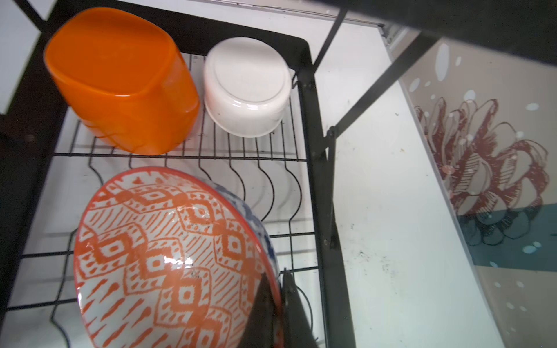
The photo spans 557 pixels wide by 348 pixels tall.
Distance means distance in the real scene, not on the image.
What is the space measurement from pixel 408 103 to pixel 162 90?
0.43m

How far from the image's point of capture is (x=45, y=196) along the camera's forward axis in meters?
0.20

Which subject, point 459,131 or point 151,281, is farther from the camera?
point 459,131

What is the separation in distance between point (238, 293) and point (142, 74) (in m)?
0.18

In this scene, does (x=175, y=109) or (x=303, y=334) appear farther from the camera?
(x=175, y=109)

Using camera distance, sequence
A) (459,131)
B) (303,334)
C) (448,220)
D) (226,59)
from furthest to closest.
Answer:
(459,131), (448,220), (226,59), (303,334)

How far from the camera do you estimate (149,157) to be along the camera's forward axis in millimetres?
232

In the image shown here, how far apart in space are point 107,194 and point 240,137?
168 millimetres

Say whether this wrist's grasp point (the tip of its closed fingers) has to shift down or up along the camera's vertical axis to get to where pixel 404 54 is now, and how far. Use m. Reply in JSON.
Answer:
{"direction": "up", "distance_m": 0.121}

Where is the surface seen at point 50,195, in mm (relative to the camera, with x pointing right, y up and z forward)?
(-234, -24, 202)

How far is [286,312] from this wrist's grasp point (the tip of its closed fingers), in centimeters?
2.6

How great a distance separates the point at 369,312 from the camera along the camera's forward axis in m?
0.25

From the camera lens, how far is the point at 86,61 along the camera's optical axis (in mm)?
154

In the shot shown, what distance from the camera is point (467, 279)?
29.8 cm

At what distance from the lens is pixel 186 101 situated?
0.20m

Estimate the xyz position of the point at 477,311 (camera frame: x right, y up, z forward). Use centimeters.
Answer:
(29.4, -19.3, 28.6)

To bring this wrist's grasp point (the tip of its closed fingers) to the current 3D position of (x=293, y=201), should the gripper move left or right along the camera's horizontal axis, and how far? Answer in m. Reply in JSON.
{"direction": "right", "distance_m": 0.023}

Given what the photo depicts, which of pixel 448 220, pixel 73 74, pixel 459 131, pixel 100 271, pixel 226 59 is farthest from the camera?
pixel 459 131

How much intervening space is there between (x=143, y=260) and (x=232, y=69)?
0.610 ft

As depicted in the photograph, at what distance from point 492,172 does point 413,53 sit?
1.167 ft

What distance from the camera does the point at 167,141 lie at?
0.699 feet

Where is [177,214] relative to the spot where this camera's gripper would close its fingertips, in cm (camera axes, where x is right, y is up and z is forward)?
(-6.5, 2.3, 3.5)

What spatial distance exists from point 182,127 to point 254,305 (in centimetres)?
19.7

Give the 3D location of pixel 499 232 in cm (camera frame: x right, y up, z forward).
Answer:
(37.3, -9.7, 32.8)

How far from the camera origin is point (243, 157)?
253 millimetres

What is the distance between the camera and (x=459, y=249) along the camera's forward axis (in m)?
0.31
